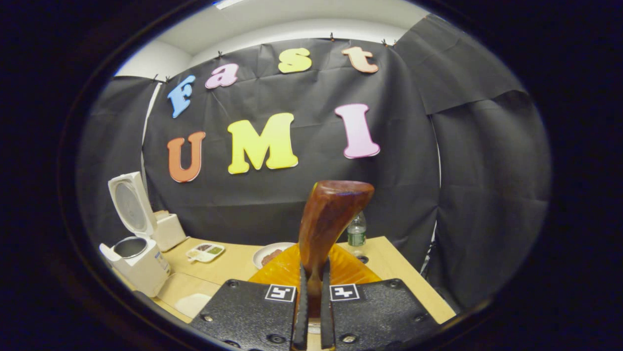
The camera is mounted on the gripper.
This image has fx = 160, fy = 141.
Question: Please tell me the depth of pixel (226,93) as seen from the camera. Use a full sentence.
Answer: The camera is separated from pixel (226,93) by 717 mm.

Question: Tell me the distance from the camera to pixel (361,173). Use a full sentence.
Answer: The distance between the lens and pixel (361,173) is 705 mm.

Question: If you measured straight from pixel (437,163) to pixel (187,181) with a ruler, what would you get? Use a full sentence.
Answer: The distance from pixel (437,163) to pixel (187,181) is 1366 mm.

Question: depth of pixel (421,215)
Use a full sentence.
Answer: Pixel (421,215) lies at roughly 675 mm from the camera.

